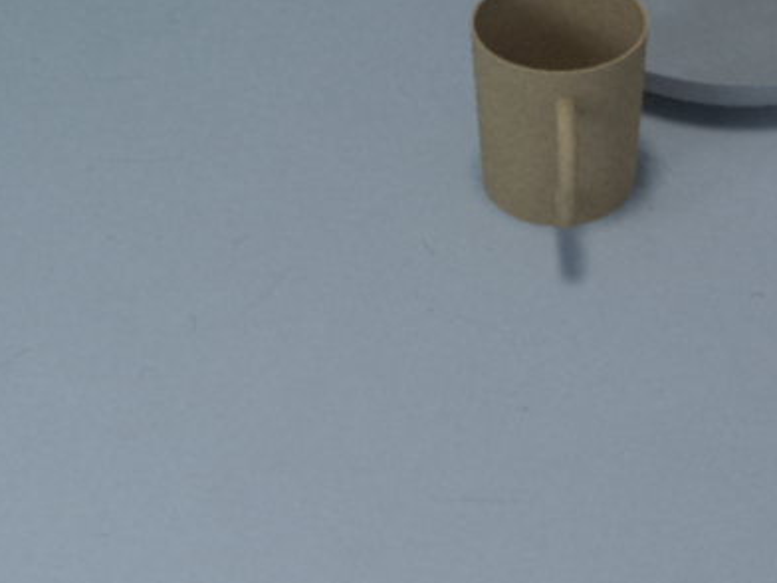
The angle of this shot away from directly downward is 47 degrees.
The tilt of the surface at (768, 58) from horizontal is 0 degrees.
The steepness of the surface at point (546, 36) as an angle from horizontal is 88 degrees.
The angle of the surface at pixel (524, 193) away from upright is 2 degrees.
